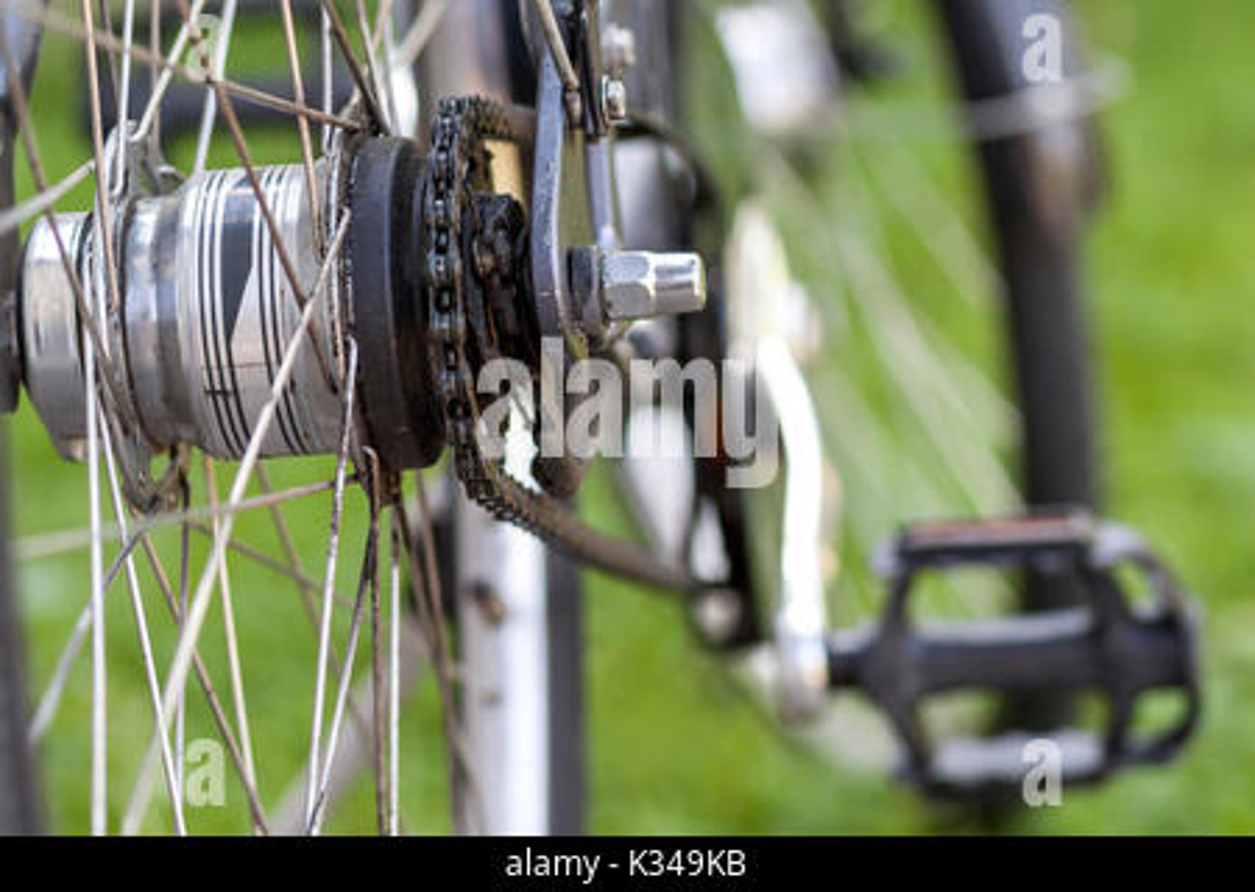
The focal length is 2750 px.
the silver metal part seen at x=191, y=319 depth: 20 inches
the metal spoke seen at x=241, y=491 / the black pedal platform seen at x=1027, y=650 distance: 13 inches
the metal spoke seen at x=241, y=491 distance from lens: 20 inches
